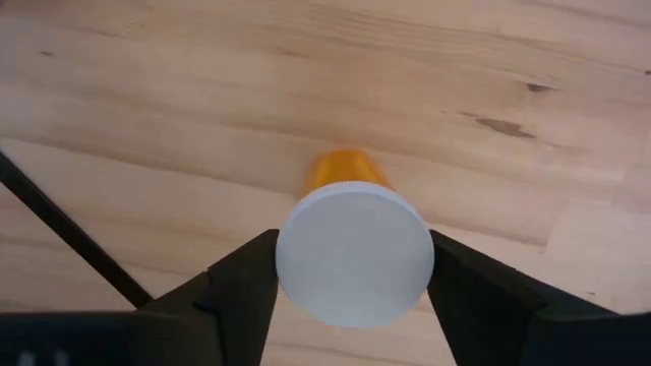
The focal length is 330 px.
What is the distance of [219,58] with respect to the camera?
139mm

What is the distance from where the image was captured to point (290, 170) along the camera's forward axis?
0.503 feet

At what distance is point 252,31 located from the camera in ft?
0.445

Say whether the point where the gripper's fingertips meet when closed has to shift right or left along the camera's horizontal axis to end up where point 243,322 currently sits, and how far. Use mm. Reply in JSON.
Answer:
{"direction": "left", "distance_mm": 28}

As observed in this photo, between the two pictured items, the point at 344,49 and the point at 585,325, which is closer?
the point at 585,325

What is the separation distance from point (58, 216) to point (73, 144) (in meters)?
0.039

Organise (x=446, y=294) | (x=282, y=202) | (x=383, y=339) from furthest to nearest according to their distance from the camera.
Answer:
(x=383, y=339) → (x=282, y=202) → (x=446, y=294)

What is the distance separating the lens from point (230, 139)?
0.150 metres

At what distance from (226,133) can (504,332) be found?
12.7 centimetres

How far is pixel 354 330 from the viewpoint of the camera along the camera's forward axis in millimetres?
180

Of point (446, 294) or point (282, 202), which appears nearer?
point (446, 294)

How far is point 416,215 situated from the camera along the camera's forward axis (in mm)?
90

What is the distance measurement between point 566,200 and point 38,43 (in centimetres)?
24.6

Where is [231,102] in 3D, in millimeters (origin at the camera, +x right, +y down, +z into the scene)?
(-40, -36, 145)

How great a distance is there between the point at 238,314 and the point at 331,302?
0.033m

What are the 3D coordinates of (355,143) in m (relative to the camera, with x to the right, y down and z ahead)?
(0.015, -0.018, 0.149)

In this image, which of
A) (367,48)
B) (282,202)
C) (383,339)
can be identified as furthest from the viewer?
(383,339)

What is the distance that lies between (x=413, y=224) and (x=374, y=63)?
7.9 centimetres

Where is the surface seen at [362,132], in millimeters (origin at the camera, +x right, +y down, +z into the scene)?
(18, -23, 147)

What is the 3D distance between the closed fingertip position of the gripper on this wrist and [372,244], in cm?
1.9

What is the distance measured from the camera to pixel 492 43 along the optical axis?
0.442ft

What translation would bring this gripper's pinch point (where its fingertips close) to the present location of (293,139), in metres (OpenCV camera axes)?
(-0.024, -0.039, 0.040)

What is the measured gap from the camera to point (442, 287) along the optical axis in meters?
0.090

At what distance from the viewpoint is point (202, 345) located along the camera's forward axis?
53 millimetres

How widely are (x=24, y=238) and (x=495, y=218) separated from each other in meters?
0.237

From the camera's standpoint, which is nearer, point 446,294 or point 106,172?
point 446,294

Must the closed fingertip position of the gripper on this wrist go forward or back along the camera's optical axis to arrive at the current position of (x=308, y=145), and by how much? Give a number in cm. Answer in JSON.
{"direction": "forward", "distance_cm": 4.1}
